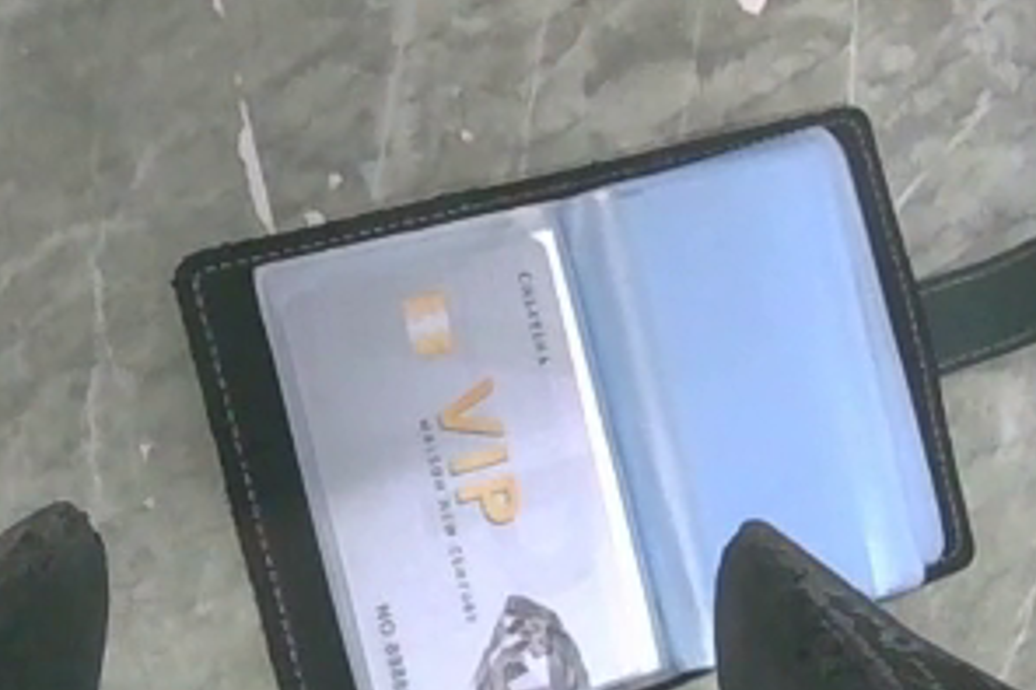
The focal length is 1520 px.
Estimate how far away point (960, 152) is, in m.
0.345
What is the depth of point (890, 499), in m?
0.317
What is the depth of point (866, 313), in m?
0.319
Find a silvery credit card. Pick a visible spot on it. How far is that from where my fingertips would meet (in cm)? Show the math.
Where the fingertips would meet: at (406, 541), depth ~ 14.9 cm
Silvery credit card: at (467, 495), depth ~ 28.0 cm
Forward = object depth - fingertip depth = 28.0 - 14.9 = 13.1 cm
Right of the fingertips ~ 0.6 cm
Down from the fingertips ~ 0.7 cm
Total distance = sqrt(forward**2 + right**2 + down**2) = sqrt(13.1**2 + 0.6**2 + 0.7**2) = 13.1 cm
